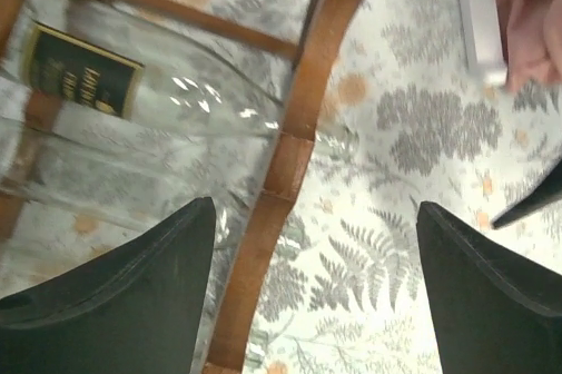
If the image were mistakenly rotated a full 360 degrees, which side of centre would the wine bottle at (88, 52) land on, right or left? left
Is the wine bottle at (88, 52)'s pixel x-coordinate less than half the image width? yes
